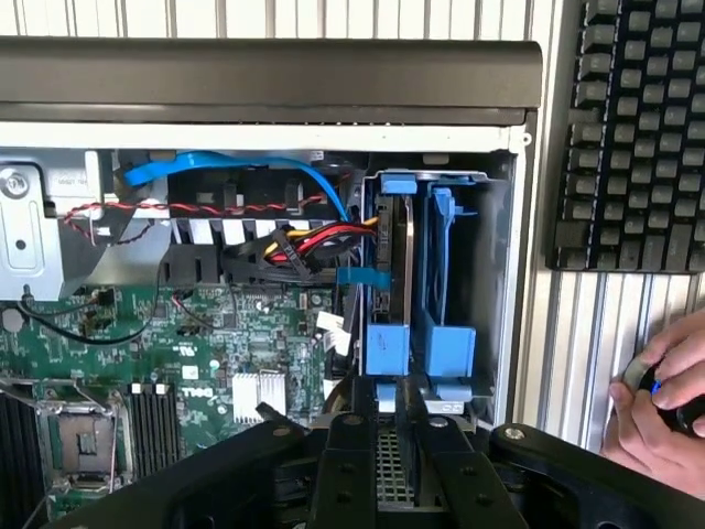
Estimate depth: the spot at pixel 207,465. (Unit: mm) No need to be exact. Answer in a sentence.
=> It's about 87mm away.
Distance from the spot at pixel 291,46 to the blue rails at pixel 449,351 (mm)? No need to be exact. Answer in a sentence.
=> They're about 160mm apart.
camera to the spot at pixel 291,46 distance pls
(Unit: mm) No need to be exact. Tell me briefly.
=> Around 184mm.
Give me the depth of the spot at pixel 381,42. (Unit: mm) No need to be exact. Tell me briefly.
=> 187mm from the camera.
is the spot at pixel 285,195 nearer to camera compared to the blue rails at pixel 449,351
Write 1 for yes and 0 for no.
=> 0
